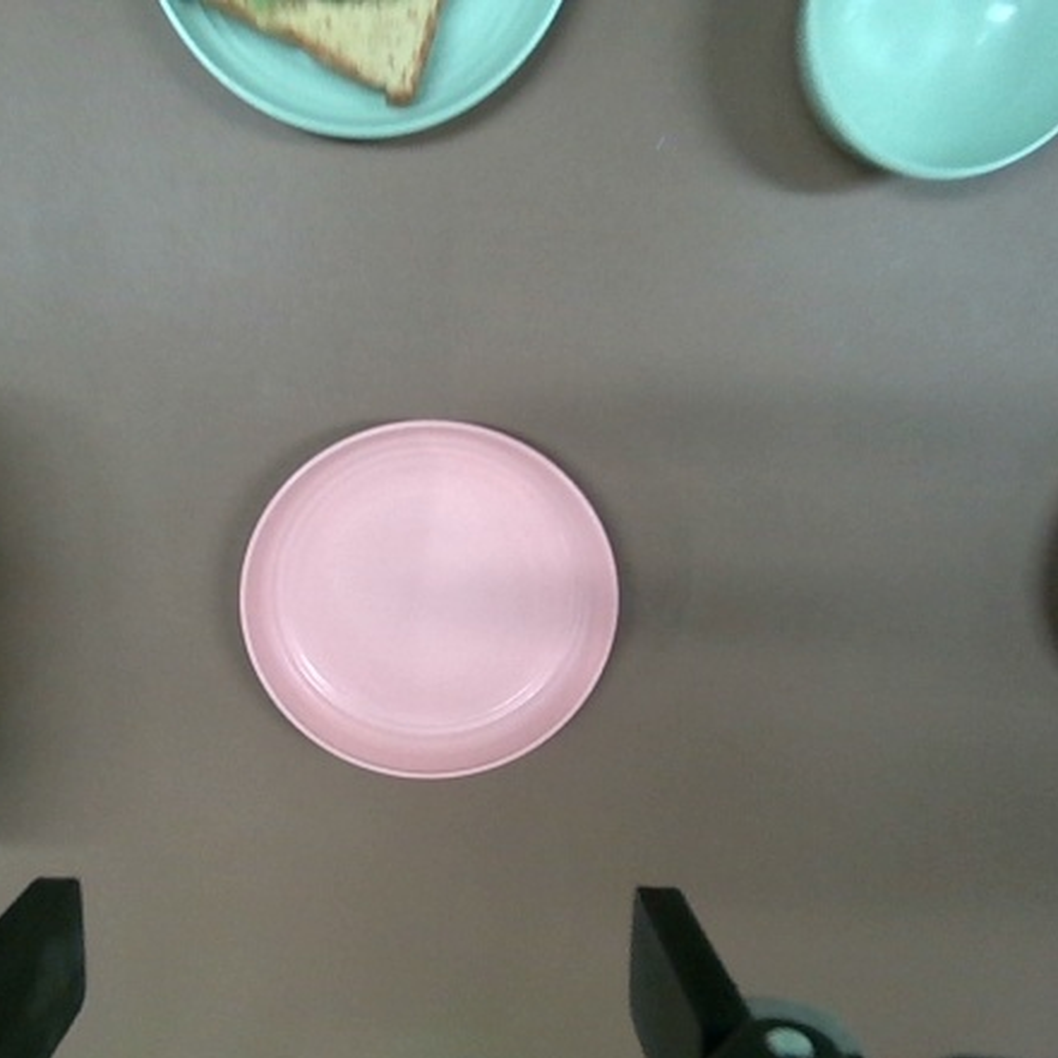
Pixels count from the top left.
Hey, how wide's the pink plate seen at column 428, row 588 (m)?
Answer:
around 0.202 meters
So how far is the green bowl seen at column 941, row 89 from the pink plate seen at column 428, row 588 (m)?
Answer:
around 0.343 meters
